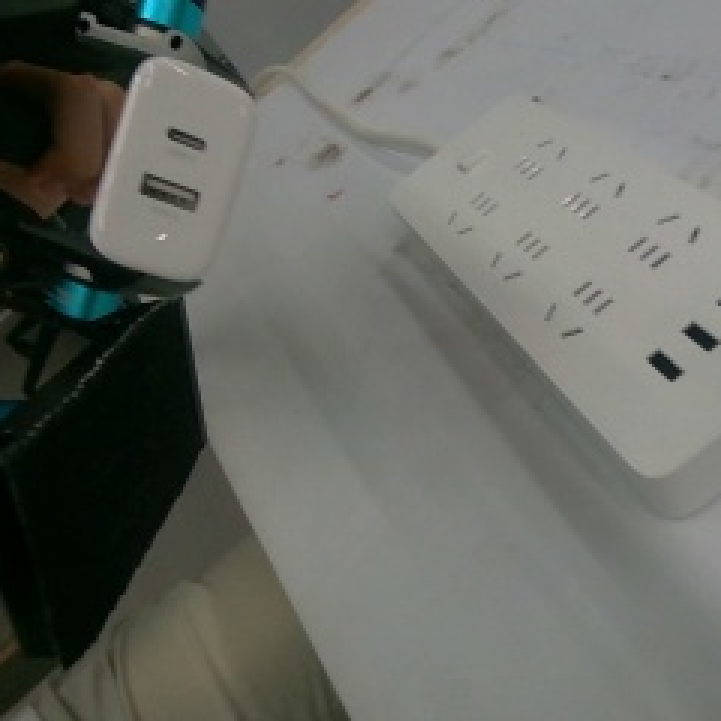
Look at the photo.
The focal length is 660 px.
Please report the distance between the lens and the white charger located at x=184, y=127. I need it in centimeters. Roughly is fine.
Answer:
The depth is 15 cm.
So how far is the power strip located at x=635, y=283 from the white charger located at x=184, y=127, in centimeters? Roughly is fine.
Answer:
approx 15 cm
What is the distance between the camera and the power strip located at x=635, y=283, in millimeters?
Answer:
The camera is 225 mm from the power strip located at x=635, y=283.
